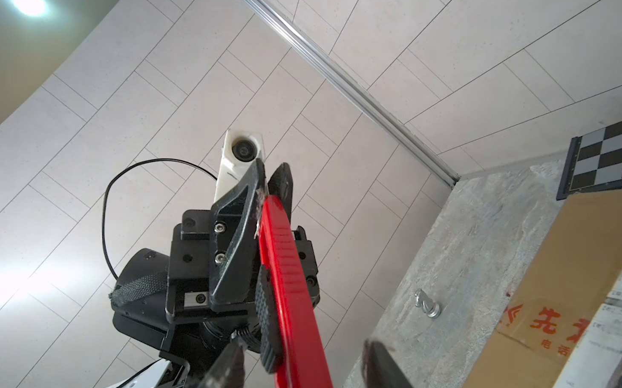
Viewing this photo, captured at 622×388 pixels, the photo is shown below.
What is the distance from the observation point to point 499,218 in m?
0.566

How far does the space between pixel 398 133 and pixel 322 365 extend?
770 millimetres

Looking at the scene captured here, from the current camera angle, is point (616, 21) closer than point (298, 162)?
Yes

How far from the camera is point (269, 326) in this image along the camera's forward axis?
0.323ft

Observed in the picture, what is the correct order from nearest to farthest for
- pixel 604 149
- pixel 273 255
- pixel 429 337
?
pixel 273 255, pixel 604 149, pixel 429 337

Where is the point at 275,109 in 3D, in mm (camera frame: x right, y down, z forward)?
(-96, -201, 741)

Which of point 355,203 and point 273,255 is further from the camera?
point 355,203

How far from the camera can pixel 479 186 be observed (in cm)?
68.1

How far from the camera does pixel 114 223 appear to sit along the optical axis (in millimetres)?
632

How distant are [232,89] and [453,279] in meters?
0.639

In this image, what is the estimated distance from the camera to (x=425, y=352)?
50.5cm

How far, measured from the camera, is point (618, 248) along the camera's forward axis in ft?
0.784

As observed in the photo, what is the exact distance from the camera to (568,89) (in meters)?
0.476

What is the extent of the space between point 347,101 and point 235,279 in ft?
2.293

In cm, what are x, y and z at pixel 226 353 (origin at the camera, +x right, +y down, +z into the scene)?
(-2.4, 4.2, 8.0)

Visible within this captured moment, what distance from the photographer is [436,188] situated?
0.824 metres

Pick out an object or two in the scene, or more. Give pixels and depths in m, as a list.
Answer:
- red handle (295, 295): 0.101 m

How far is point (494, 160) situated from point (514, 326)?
51.3 centimetres
